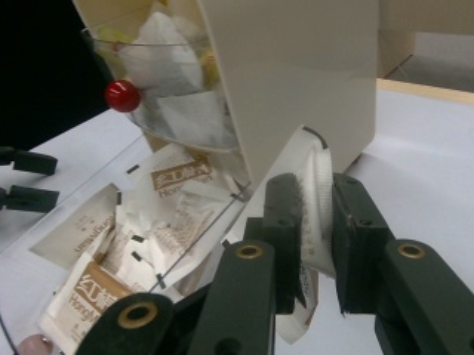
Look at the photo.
The camera sees the red knob at a depth of 16.8 centimeters.
The estimated width of the red knob is 1.7 centimeters.
